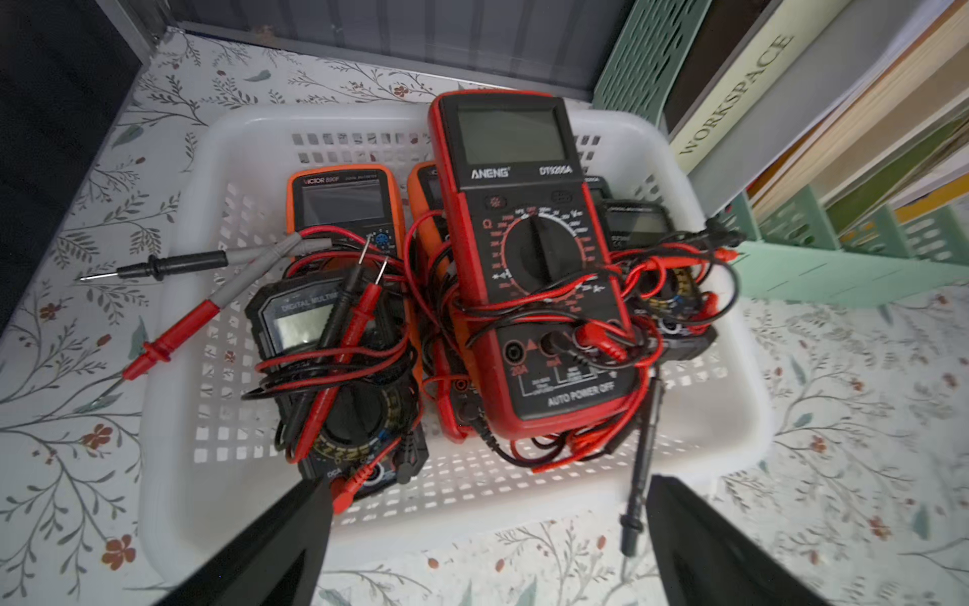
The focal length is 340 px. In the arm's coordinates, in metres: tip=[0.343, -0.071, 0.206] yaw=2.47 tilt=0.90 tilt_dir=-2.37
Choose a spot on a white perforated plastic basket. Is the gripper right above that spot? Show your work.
White perforated plastic basket: at (217, 474)
Spot straight below the gripper: (451, 479)
Error right in the image ≈ -0.124 m
Error up in the image ≈ 0.004 m
Image right, in the arm's axes = (cos(yaw), sin(yaw)) = (cos(2.47), sin(2.47)) = (-0.783, 0.622)
Image up, in the arm's axes = (-sin(yaw), cos(yaw)) = (-0.622, -0.783)
Move = error right · image right + error up · image up = -0.124 · (-0.783, 0.622) + 0.004 · (-0.622, -0.783) = (0.095, -0.080) m
Goal = tip + move = (0.343, -0.071) + (0.095, -0.080) = (0.438, -0.151) m
Distance to move = √(0.095² + (-0.080)²) = 0.124 m
Lined up (within 0.02 m)? 0.124 ≥ 0.02, so no
